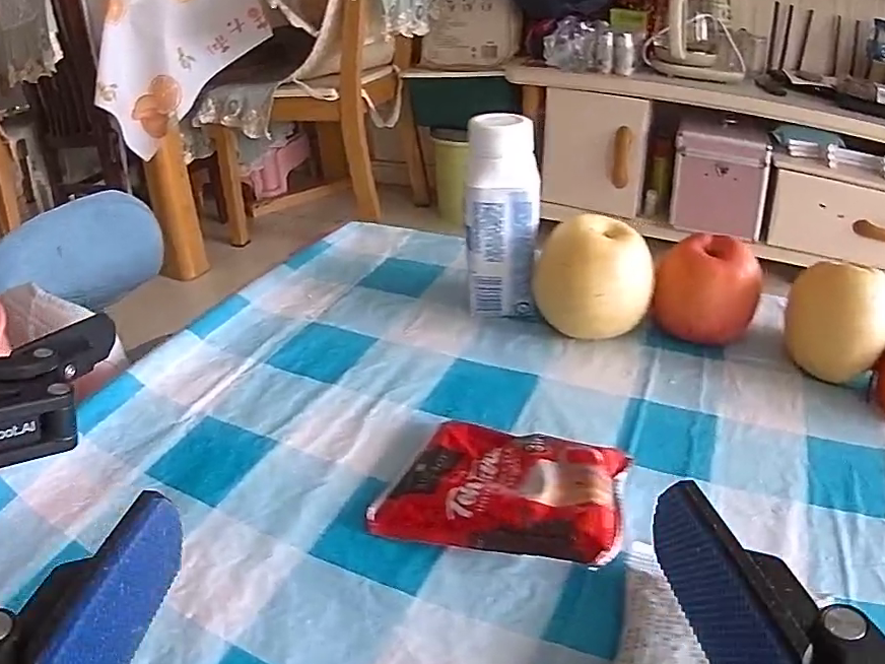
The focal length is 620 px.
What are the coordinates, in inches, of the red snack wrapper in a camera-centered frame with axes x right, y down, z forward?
1.6, 3.0, 10.5

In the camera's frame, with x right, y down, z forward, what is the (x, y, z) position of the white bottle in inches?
2.2, -2.6, 15.4

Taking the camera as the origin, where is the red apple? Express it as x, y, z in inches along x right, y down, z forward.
7.3, -0.8, 14.2

